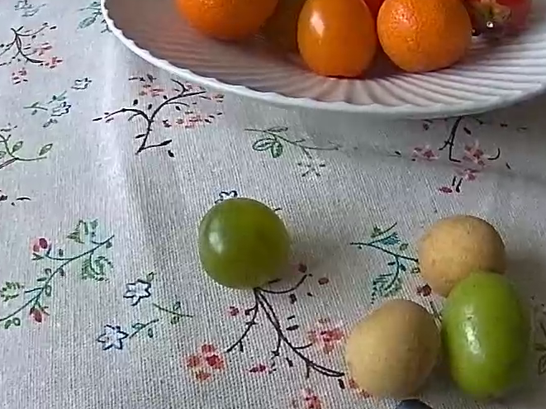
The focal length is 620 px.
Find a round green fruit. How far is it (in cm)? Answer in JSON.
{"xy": [243, 242], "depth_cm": 17.3}
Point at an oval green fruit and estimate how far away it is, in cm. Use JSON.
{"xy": [485, 334], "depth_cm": 14.0}
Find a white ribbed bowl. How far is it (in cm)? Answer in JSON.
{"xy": [526, 69], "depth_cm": 18.6}
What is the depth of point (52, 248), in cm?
20.4
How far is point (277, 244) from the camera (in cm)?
17.7
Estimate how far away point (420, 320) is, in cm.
14.8
